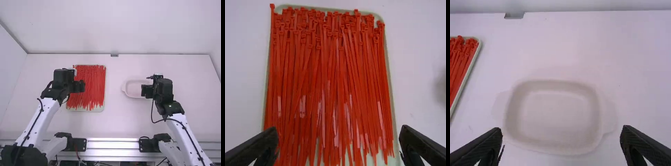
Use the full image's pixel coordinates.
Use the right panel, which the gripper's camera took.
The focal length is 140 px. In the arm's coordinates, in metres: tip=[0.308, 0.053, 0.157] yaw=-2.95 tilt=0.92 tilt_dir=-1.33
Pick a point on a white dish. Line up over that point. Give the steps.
White dish: pixel (554, 116)
Where the gripper would land: (569, 146)
Gap right in the image ~ -0.030 m
Gap up in the image ~ 0.060 m
Image right, in the arm's axes = (cos(yaw), sin(yaw)) = (cos(-2.95), sin(-2.95)) = (-0.982, -0.190)
Image up, in the arm's axes = (-sin(yaw), cos(yaw)) = (0.190, -0.982)
Move = gap right * image right + gap up * image up = -0.030 * (-0.982, -0.190) + 0.060 * (0.190, -0.982) = (0.041, -0.053) m
Goal = tip + move = (0.308, 0.053) + (0.041, -0.053) = (0.349, 0.000) m
Distance to move = sqrt(0.041**2 + (-0.053)**2) = 0.067 m
Already lined up (within 0.02 m)? 0.067 >= 0.02, so no
